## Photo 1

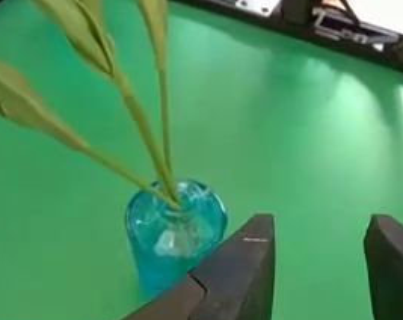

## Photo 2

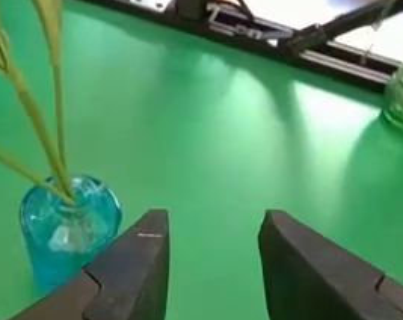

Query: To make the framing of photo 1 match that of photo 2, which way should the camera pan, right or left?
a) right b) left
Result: a) right
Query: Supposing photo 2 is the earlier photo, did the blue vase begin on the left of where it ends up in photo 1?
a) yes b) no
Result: a) yes
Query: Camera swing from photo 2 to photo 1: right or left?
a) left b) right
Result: a) left
